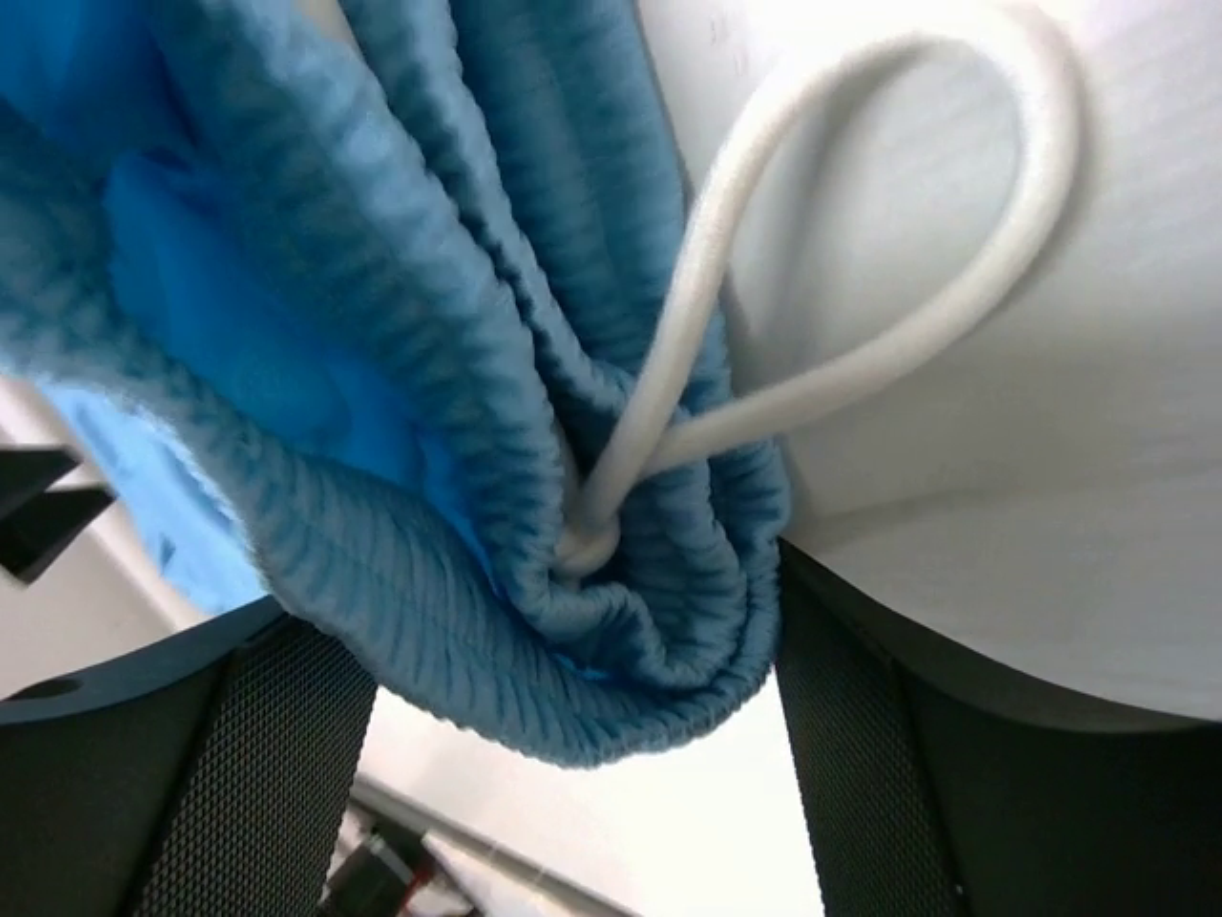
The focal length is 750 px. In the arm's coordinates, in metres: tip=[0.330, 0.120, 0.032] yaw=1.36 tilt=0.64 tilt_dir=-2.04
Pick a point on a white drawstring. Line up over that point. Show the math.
White drawstring: at (1020, 46)
Where the gripper would land: (638, 495)
Offset right in the picture ≈ 0.046 m
Offset up in the picture ≈ 0.094 m
Picture right, in the arm's axes = (cos(yaw), sin(yaw)) = (cos(1.36), sin(1.36)) = (0.209, 0.978)
Picture up, in the arm's axes = (-sin(yaw), cos(yaw)) = (-0.978, 0.209)
Move = offset right × picture right + offset up × picture up = 0.046 × (0.209, 0.978) + 0.094 × (-0.978, 0.209) = (-0.082, 0.065) m
Goal = tip + move = (0.330, 0.120) + (-0.082, 0.065) = (0.248, 0.185) m
Length of the move = √((-0.082)² + 0.065²) = 0.105 m
Already lined up (within 0.02 m)? 0.105 ≥ 0.02, so no
